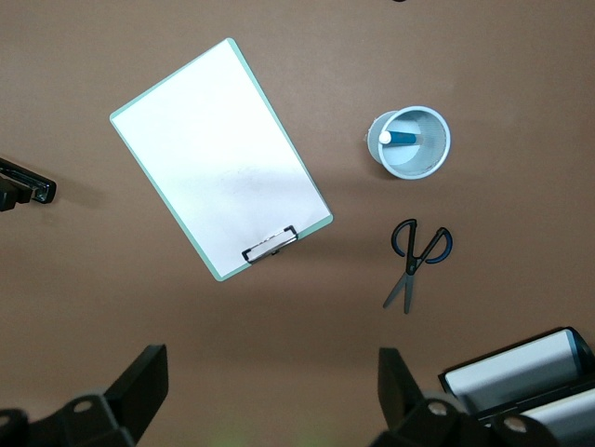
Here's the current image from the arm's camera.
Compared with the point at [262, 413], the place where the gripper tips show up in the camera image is higher.
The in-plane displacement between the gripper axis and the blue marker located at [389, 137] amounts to 12cm right and 13cm up.
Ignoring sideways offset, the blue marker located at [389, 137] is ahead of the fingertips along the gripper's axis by 28cm.
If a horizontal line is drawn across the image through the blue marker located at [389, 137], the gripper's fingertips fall below it.
